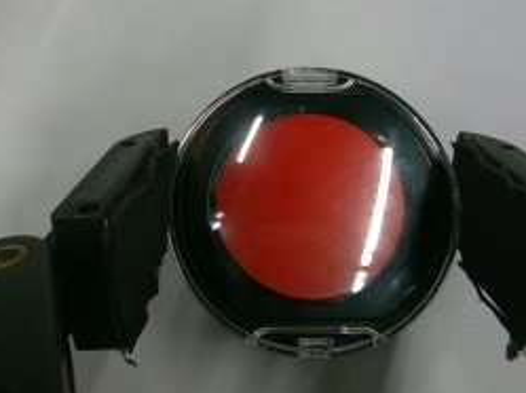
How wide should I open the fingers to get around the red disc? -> Roughly 3.4 centimeters.
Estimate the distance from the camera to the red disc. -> Roughly 8.4 centimeters.
